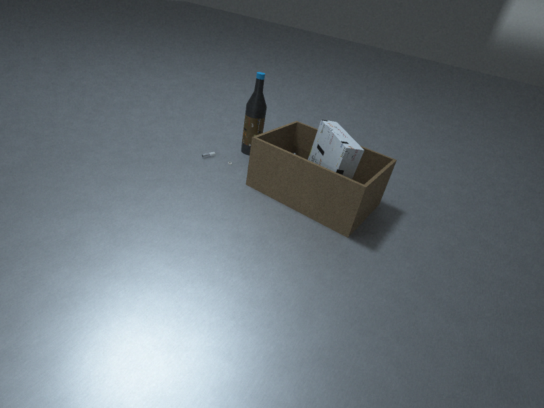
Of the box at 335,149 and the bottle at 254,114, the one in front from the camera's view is the box.
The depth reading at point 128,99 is 1.63 meters.
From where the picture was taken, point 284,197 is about 1.07 meters away.
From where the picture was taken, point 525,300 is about 0.88 meters away.
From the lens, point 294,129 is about 1.24 meters away.
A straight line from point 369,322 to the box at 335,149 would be 0.49 meters long.
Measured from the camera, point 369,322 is 0.74 meters away.
